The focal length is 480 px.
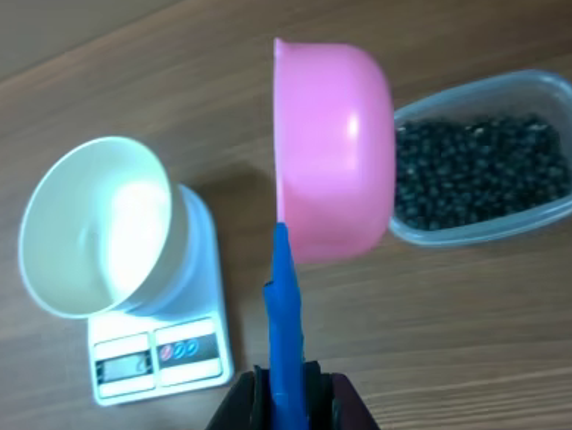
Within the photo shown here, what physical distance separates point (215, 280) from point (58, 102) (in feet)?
1.216

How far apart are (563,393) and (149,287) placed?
13.30 inches

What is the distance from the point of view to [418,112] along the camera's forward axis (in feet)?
1.247

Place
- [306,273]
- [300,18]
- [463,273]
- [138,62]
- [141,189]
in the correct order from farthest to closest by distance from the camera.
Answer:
[138,62]
[300,18]
[141,189]
[306,273]
[463,273]

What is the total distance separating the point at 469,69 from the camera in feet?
1.483

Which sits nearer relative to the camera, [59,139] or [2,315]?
[2,315]

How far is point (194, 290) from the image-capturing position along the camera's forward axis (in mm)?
461

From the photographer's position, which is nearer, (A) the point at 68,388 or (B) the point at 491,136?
(B) the point at 491,136

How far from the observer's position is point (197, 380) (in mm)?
441

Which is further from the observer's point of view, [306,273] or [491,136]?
[306,273]

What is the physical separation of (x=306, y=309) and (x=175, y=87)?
315mm

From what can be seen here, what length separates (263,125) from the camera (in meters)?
0.517

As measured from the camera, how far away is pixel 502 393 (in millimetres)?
366

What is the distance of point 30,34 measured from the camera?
63.7cm

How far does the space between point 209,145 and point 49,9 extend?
0.288 meters

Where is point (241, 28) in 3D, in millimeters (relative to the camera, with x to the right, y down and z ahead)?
(-52, -220, 567)

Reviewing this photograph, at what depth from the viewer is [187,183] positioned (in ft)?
1.739

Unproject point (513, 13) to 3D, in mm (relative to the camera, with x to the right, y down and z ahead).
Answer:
(218, -192, 452)

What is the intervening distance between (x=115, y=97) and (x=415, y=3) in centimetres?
37.5

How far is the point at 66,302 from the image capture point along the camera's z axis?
43.5 cm

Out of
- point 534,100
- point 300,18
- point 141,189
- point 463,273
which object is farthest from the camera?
point 300,18

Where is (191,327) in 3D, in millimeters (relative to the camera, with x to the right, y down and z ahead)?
(-89, 107, 452)

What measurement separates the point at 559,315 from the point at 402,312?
0.401 ft
